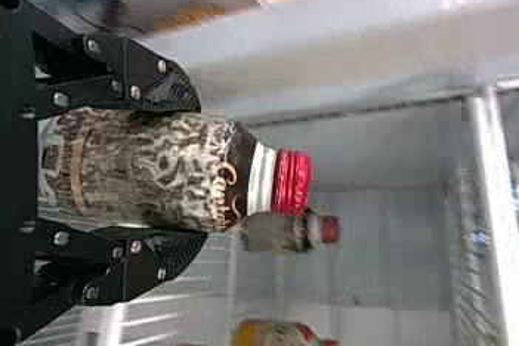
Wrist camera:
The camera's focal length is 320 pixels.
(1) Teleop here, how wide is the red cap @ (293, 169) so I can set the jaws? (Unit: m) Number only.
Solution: 0.017
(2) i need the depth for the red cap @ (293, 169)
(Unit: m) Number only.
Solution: 0.152
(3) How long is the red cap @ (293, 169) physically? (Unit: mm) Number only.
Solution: 32
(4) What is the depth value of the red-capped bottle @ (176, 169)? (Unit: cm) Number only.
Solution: 13.7
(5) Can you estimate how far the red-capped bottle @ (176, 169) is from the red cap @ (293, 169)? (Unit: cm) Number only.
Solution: 5.2
